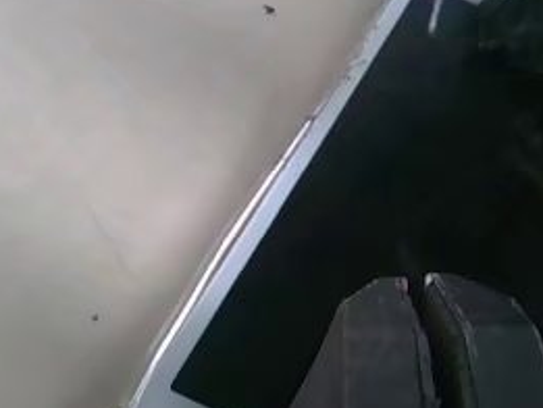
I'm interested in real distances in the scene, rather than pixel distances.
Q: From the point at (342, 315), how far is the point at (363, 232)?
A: 0.04 metres
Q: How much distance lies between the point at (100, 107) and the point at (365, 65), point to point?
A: 0.04 metres
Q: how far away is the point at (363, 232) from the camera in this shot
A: 0.12 metres
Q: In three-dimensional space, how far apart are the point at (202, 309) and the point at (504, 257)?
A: 0.04 metres
